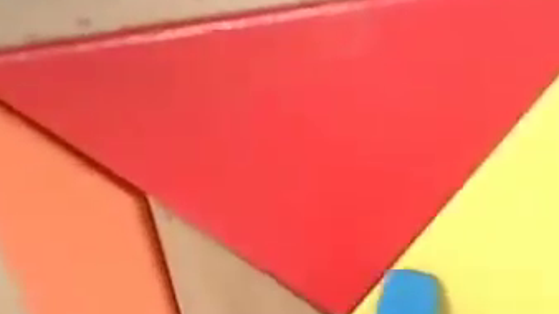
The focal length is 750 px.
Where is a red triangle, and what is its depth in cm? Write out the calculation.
Position in the image: (320, 136)
Opposite edges: (302, 7), (350, 311)
Apparent size = √((350 - 302)² + (311 - 7)²) = 308 px
Physical size ≈ 4.7 cm
Depth = focal length × physical size / apparent size = 750 × 4.7 / 308 = 11.4 cm
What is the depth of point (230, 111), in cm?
10.7
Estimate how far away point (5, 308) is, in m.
0.129
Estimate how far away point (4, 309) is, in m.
0.130
